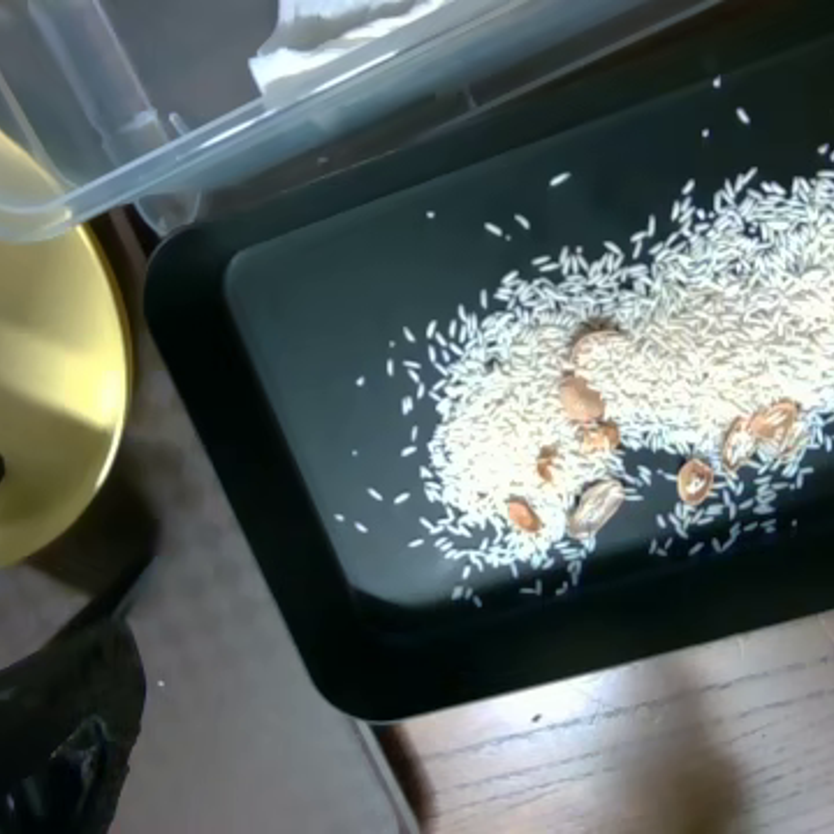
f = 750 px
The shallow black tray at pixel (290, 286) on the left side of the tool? Yep
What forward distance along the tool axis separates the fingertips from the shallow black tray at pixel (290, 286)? 7.7 inches
